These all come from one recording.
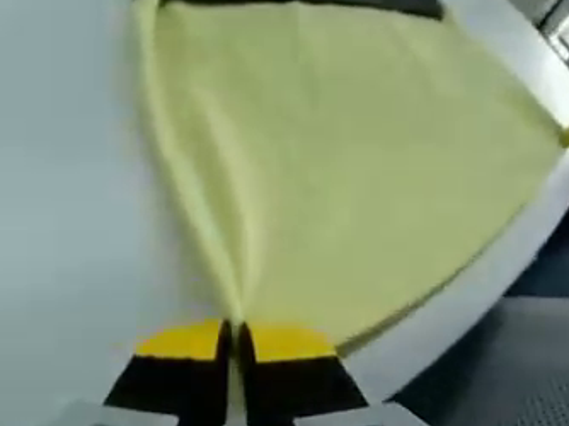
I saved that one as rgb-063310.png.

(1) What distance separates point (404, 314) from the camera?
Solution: 16.9 centimetres
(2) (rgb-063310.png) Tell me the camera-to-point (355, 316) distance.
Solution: 15.8 centimetres
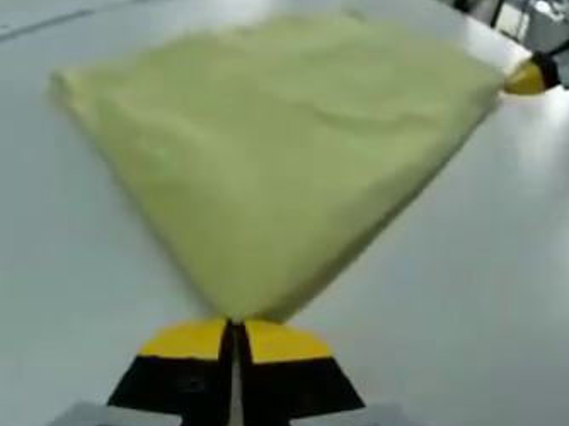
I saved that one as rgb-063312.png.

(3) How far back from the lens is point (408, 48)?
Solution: 33.7 centimetres
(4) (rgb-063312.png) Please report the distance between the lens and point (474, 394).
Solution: 12.5 centimetres
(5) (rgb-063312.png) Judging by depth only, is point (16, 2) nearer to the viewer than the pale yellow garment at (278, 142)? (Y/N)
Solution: N
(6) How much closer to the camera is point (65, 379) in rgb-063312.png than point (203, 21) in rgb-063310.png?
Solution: 10.0 centimetres
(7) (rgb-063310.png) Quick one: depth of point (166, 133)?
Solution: 16.5 centimetres
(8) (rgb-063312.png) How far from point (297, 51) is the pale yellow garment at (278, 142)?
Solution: 13.0 centimetres
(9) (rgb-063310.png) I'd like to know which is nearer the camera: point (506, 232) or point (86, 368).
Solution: point (86, 368)
